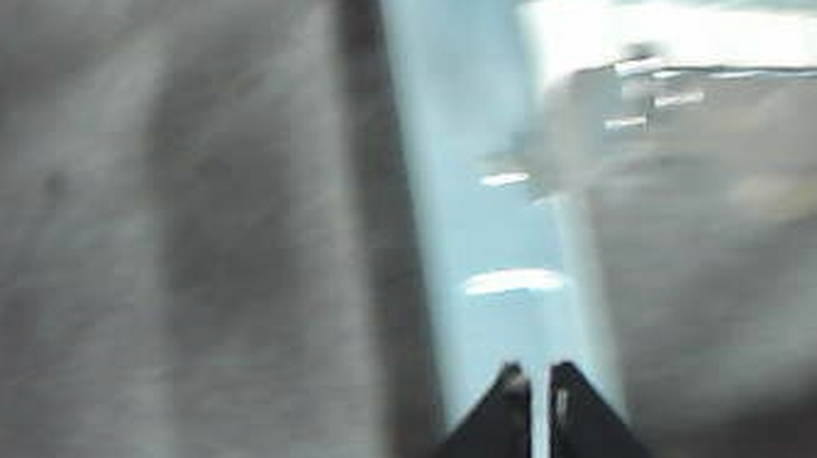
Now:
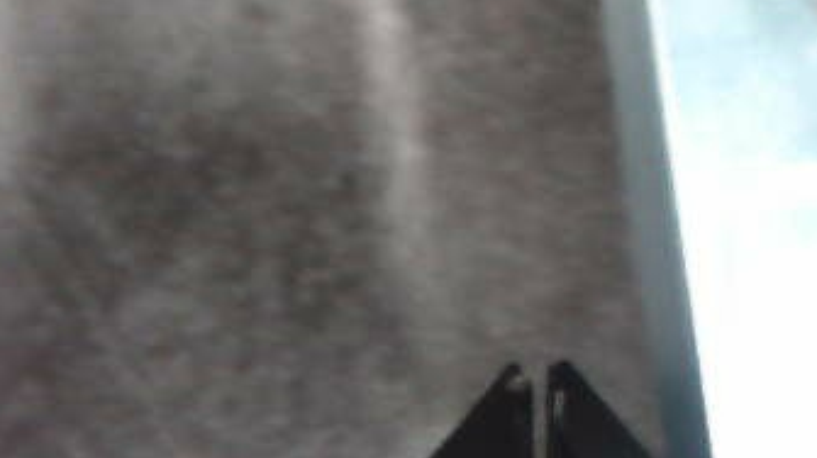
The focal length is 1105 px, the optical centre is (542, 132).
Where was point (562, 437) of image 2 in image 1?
on the gripper
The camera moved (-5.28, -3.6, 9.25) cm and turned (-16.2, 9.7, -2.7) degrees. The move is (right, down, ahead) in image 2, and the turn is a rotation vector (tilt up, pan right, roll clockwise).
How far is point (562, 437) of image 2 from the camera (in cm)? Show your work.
In image 1: it moves with the camera, so can't triangulate
Estimated depth ≈ 9.9 cm
